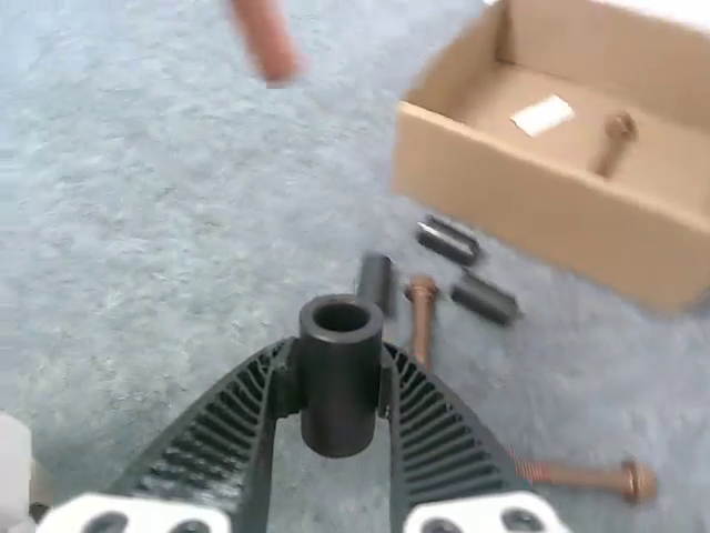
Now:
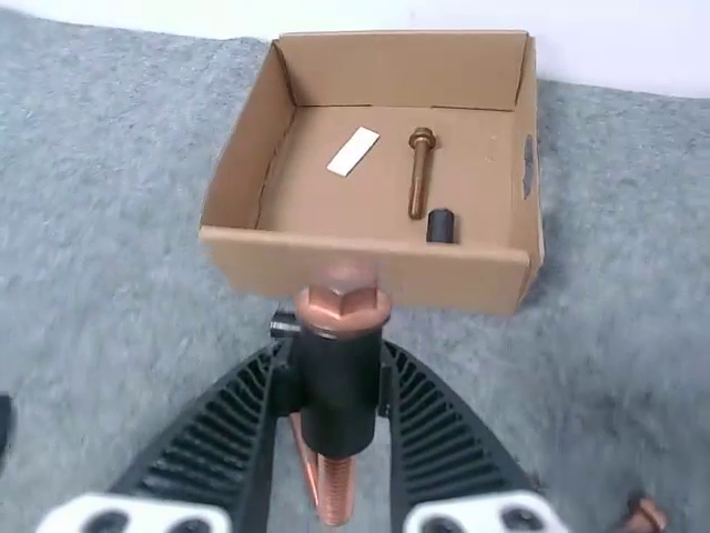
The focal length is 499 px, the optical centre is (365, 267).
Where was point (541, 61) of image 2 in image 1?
out of view
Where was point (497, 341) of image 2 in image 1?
[648, 332]
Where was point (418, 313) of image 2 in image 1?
[570, 277]
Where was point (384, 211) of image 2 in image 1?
hidden
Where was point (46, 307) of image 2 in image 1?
[213, 140]
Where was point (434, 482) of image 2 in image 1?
on the gripper
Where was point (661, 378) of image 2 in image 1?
out of view
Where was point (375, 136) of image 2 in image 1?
[568, 109]
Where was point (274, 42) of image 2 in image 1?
out of view
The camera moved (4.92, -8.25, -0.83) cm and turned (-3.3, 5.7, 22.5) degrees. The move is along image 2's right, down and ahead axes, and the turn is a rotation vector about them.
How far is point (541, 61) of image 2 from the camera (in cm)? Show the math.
Same point in image 1: out of view, so can't triangulate
Depth ≈ 40.8 cm
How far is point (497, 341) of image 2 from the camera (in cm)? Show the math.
Same point in image 1: (648, 332)
Lens distortion: small
Corrected for the turn = (648, 332) rotated by (3.3, -5.7, -22.5) degrees = (585, 203)
Disparity in y = 203 − 341 = -138 px
Pixels from centre = 203 − 267 = -64 px
Depth = (focal length × move down − pixels from centre × move ahead) ÷ disparity = (499 × (-8.25) − (-64) × (-0.83)) ÷ (-138) = (-4116.75 − 53.12) ÷ (-138) = -4169.87 ÷ (-138) = 30.2 cm
